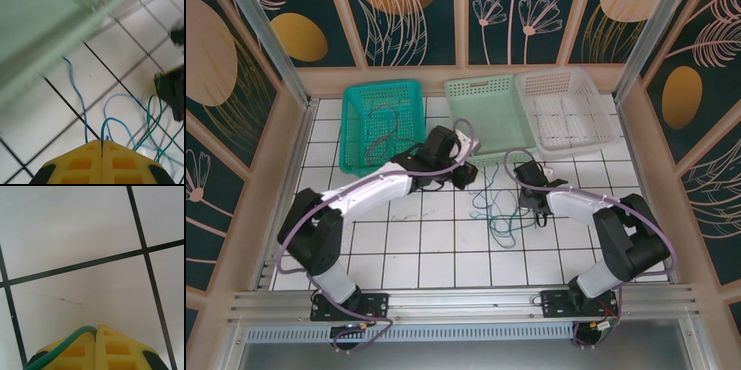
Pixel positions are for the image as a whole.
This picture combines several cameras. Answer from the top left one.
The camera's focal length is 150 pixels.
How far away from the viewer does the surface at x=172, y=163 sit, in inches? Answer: 10.1 in
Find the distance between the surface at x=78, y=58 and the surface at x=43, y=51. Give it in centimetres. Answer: 5.9 cm
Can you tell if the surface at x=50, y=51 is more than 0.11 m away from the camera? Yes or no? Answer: Yes
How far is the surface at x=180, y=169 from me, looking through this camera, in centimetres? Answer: 25.6 cm
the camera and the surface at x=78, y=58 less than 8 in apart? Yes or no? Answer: No
